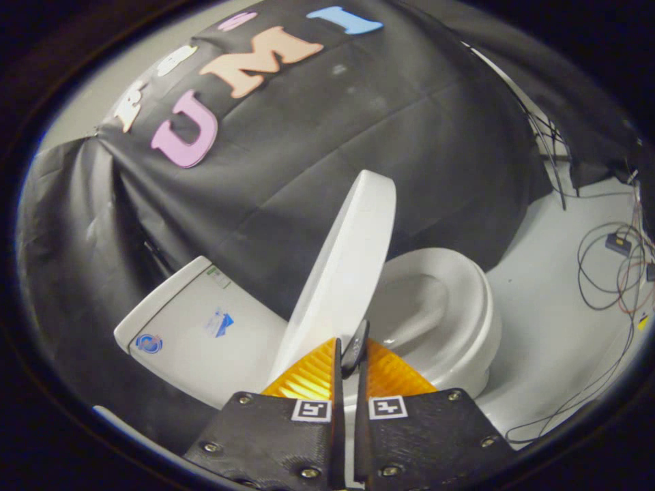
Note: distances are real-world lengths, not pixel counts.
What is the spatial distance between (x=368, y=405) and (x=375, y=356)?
0.04 meters

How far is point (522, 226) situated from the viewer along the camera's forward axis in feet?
1.95

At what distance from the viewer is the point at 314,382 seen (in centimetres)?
8.5

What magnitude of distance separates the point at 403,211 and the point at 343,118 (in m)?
0.37

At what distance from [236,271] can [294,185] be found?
0.46m

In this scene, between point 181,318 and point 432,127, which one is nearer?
point 181,318

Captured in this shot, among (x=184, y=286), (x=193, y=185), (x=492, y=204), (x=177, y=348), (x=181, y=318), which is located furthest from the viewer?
(x=193, y=185)

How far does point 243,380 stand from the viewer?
0.34 m

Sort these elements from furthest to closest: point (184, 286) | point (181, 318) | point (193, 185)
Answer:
1. point (193, 185)
2. point (184, 286)
3. point (181, 318)

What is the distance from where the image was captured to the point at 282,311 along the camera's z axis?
0.91 metres

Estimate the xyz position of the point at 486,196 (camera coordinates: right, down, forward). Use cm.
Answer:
(50.0, -18.9, 56.6)

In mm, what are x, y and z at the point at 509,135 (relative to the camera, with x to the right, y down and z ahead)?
(575, -430, 456)

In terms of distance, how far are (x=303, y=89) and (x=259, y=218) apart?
1.663 ft

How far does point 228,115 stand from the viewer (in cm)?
57.8

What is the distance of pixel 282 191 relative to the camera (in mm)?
680

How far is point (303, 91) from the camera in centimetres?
51.8

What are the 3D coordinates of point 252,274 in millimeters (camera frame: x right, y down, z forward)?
(-301, 128, 847)

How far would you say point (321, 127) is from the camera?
22.41 inches

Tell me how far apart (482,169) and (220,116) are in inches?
34.50

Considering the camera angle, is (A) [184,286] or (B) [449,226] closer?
(A) [184,286]

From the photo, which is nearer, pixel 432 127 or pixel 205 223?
pixel 432 127

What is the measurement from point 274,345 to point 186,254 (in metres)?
0.56

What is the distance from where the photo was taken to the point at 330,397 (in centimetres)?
7.3
